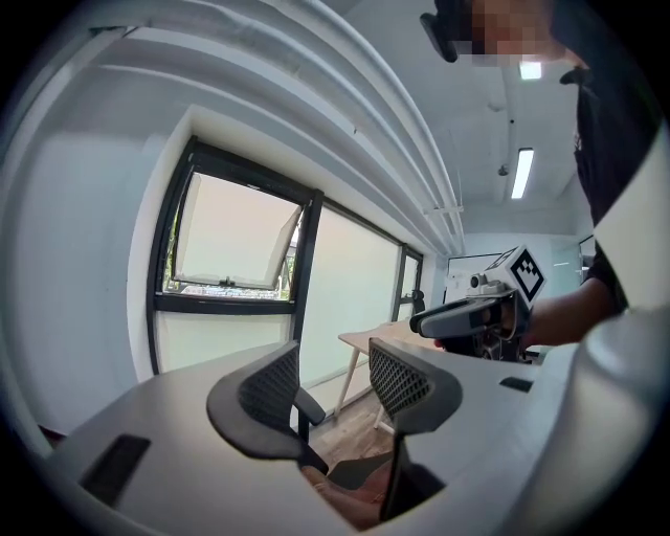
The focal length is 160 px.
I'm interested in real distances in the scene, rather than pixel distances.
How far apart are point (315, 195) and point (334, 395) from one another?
1.832 meters

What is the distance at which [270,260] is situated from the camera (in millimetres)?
1277

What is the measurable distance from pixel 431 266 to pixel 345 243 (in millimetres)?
2247

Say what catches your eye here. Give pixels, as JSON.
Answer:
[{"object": "brown clothing", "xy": [351, 510]}]

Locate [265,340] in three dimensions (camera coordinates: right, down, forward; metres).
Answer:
(-0.528, 0.572, 1.083)

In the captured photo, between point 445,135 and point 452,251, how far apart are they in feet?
8.258

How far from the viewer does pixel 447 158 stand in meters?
2.059

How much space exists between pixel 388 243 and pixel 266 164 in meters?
1.823

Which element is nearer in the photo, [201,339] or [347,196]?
[201,339]

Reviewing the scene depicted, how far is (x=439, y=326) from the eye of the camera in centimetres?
16.1

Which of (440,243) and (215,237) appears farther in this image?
(440,243)

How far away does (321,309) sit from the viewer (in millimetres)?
1439

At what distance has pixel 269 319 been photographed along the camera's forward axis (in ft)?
3.592

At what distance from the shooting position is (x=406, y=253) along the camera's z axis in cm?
245.7

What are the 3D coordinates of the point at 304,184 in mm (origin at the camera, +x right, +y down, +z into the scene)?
(-235, -627, 1126)

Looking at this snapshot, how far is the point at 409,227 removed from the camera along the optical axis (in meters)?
1.839

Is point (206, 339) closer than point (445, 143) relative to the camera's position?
Yes

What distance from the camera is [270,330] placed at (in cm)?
110.7
